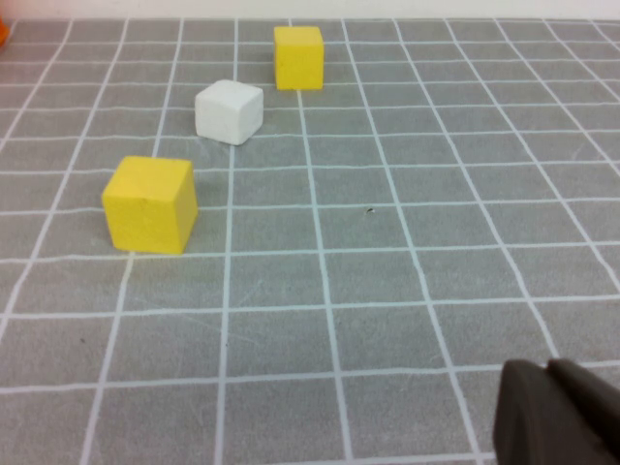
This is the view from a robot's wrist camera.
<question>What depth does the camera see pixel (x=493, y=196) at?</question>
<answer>32.5 cm.</answer>
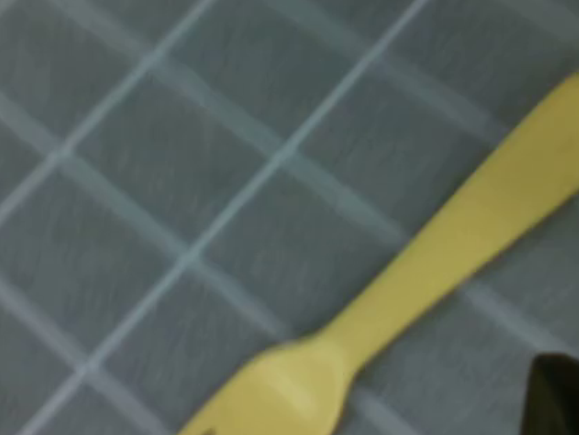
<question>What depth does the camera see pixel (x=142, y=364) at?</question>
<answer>20.4 cm.</answer>
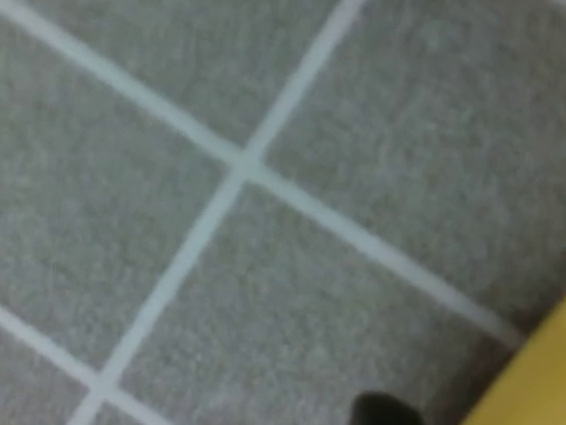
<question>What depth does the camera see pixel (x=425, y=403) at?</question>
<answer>13.0 cm.</answer>
